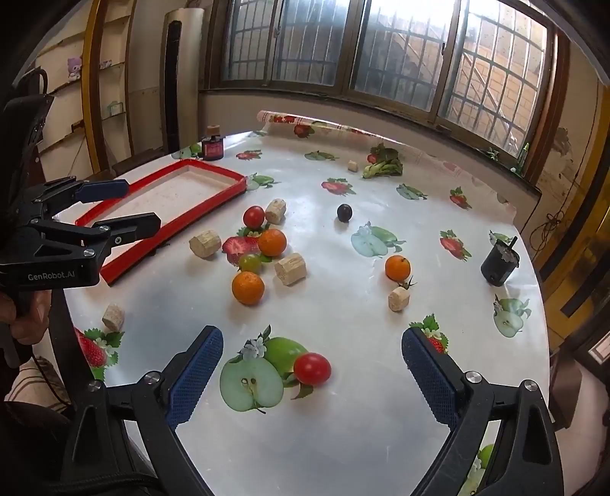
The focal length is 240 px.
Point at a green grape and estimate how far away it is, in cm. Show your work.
Pixel: (250, 263)
Edge pixels: (238, 261), (261, 264)
Apparent size = √((261 − 238)² + (264 − 261)²) = 23 px
Real size ≈ 2.7 cm
Depth = focal length × real size / apparent size = 240 × 2.7 / 23 = 28.2 cm
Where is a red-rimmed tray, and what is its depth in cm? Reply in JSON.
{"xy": [225, 179], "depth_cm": 42.4}
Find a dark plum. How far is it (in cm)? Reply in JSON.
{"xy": [344, 212], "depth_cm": 37.1}
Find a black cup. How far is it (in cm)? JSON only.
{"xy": [500, 263], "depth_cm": 30.2}
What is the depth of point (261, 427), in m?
0.159
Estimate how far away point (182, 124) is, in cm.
156.9
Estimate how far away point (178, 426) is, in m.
0.142
